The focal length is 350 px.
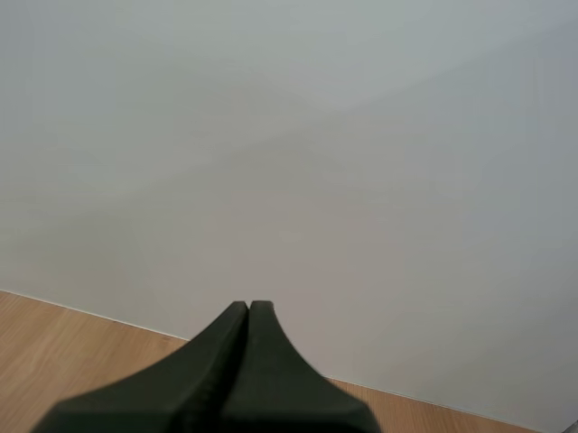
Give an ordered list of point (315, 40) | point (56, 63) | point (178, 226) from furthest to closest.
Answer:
point (178, 226) → point (56, 63) → point (315, 40)

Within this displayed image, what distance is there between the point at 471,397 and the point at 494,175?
1.026 ft

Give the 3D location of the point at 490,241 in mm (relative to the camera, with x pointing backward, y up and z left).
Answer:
(-322, -20, -185)

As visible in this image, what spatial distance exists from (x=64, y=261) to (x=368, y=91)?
0.373 metres

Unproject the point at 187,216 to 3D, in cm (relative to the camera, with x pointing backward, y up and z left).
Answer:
(-34.3, 0.3, 10.2)

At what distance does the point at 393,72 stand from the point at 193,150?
17.4 centimetres

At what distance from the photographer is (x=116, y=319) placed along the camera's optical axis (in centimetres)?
44.1

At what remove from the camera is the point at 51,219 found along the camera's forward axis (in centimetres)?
36.5

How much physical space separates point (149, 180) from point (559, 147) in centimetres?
34.8

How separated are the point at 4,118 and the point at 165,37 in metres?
0.175

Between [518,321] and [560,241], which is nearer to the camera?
[560,241]

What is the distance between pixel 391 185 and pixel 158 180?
0.212 meters

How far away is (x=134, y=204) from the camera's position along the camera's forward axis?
34.2 cm

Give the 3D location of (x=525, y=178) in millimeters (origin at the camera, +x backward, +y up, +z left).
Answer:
(-288, 35, -194)

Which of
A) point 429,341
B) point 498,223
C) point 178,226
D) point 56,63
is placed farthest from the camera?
point 429,341

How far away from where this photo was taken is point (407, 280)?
35.6 cm

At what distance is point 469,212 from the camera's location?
0.309 m

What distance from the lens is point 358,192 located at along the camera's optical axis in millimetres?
310

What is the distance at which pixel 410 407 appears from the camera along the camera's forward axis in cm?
44.5

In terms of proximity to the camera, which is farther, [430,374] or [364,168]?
[430,374]

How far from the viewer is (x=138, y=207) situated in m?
0.344

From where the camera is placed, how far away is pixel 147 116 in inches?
11.52

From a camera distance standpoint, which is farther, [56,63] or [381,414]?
[381,414]
